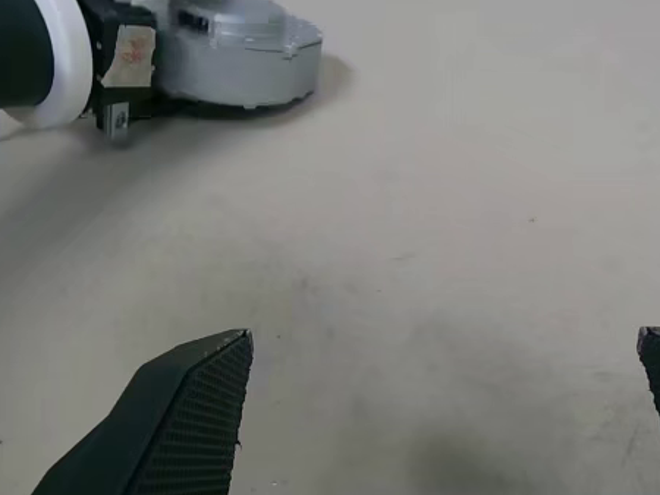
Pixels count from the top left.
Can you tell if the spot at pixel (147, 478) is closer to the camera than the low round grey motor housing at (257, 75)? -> yep
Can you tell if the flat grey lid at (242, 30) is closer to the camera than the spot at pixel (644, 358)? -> nope
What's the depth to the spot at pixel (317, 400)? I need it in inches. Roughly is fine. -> 6 inches
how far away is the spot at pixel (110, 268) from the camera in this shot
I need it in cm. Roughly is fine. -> 22 centimeters
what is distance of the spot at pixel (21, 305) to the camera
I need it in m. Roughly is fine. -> 0.21 meters
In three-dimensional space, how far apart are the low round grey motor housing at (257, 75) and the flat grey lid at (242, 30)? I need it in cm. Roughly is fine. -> 2 centimeters
